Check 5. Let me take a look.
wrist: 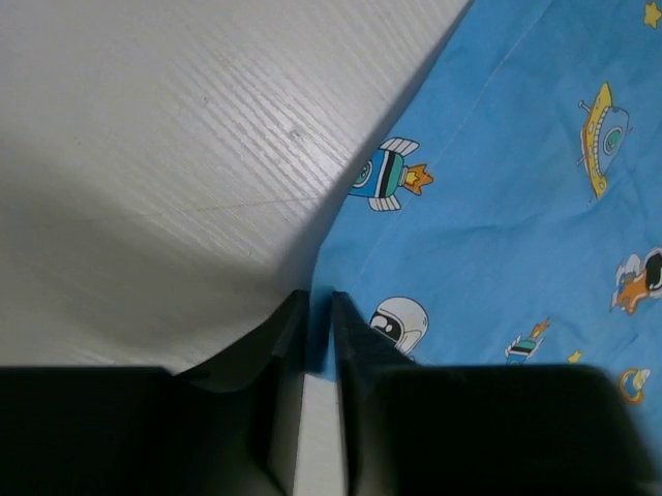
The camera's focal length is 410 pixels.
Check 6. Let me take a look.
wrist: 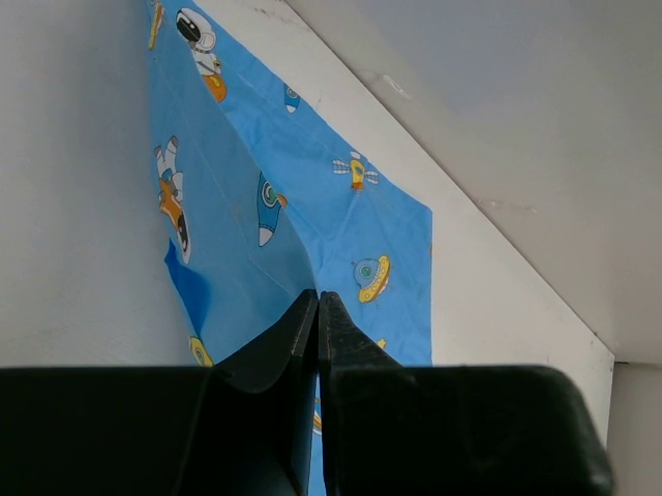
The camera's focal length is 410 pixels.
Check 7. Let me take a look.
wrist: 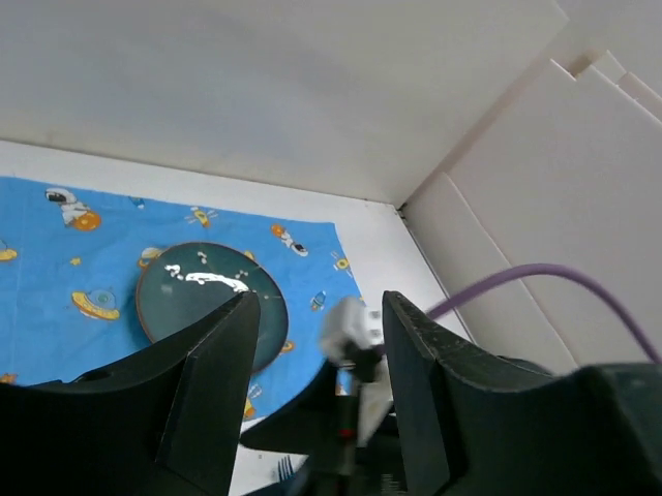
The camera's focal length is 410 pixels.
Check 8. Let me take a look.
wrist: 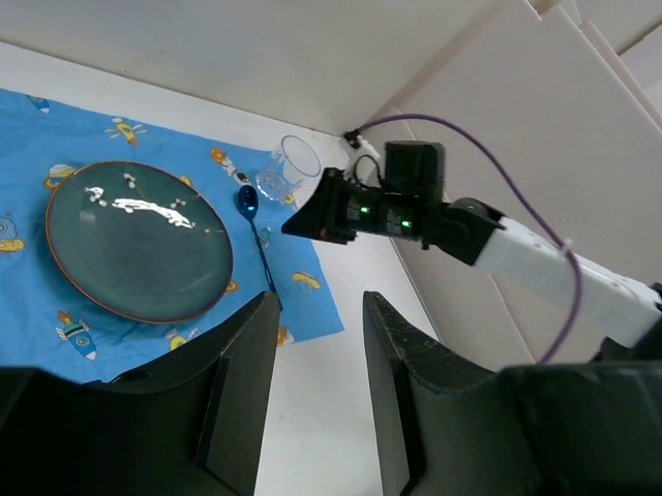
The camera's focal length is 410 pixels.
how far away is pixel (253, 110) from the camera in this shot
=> Roughly 0.791m from the viewpoint.
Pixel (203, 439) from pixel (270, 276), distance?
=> 0.552m or so.
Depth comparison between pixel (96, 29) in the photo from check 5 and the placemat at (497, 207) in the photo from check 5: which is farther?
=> The placemat at (497, 207) in the photo from check 5 is deeper.
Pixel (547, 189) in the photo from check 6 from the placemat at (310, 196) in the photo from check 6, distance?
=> That's roughly 0.314m.
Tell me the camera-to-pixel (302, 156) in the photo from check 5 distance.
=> Approximately 0.130m.
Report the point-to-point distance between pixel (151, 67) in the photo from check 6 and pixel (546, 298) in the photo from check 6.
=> Somewhere around 0.647m.
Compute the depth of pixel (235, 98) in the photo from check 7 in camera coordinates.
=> I'd estimate 0.644m.
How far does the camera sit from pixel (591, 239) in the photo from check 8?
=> The camera is 0.756m from pixel (591, 239) in the photo from check 8.
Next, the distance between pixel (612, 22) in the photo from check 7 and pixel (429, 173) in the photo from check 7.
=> About 0.499m apart.
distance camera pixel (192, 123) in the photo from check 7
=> Roughly 0.651m.
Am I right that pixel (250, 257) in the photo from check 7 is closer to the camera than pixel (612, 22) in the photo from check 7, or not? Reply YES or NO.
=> YES
